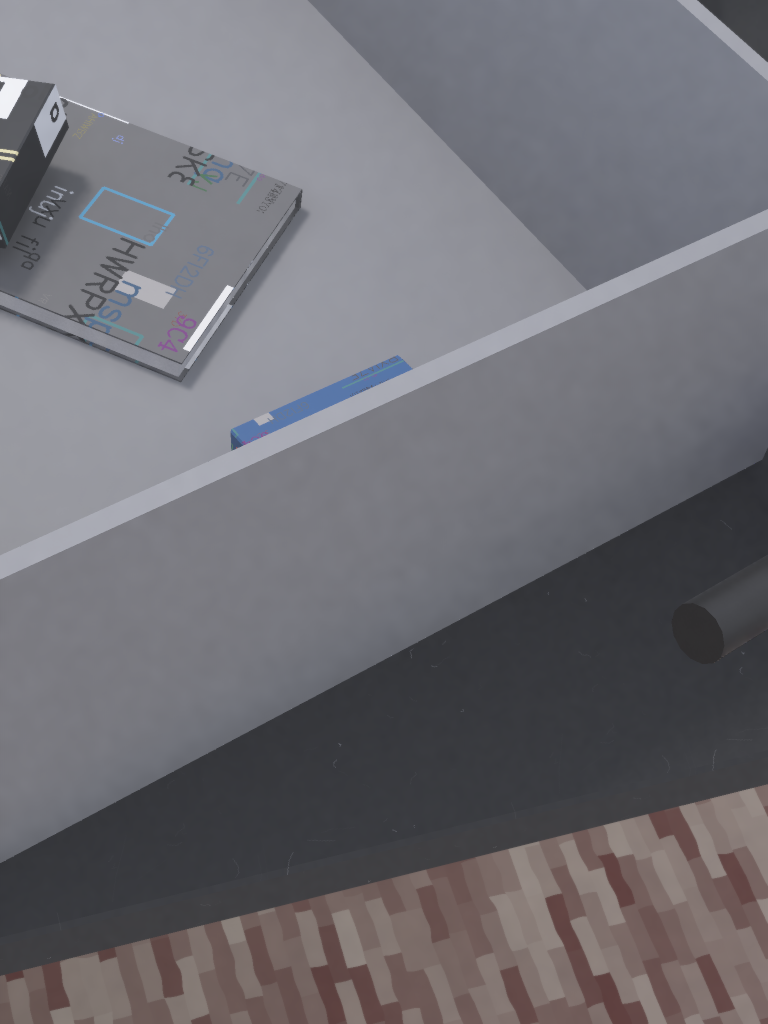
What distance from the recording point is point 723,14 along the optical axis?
0.991 m

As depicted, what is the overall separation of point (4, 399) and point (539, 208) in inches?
10.51

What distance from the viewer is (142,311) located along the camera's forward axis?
0.789 meters

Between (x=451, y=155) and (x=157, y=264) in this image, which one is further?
(x=451, y=155)

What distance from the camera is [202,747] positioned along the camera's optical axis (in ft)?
2.207

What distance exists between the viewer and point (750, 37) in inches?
38.62

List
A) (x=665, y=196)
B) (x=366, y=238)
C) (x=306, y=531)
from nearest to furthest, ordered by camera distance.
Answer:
(x=306, y=531) < (x=665, y=196) < (x=366, y=238)

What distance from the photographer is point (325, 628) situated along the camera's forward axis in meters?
0.661

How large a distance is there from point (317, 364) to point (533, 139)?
0.488ft

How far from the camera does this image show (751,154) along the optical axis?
0.713m

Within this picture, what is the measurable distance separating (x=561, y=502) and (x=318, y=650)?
0.373 feet

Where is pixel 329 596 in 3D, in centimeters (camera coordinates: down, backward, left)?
(3.0, -64.4, 1.9)

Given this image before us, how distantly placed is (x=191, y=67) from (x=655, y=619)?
379mm

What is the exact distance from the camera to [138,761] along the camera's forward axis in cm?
65.0

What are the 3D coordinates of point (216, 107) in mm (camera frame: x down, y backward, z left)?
(-200, -893, 83)

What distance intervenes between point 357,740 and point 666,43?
0.305 m

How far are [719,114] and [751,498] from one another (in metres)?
0.168

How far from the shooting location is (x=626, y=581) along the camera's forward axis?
0.750 metres

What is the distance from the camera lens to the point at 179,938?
155.6 cm

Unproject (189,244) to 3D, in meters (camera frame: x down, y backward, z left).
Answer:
(-0.121, -0.817, 0.088)

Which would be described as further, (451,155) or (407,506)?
(451,155)

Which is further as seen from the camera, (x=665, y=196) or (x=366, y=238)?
(x=366, y=238)

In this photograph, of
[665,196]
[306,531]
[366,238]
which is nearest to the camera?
[306,531]
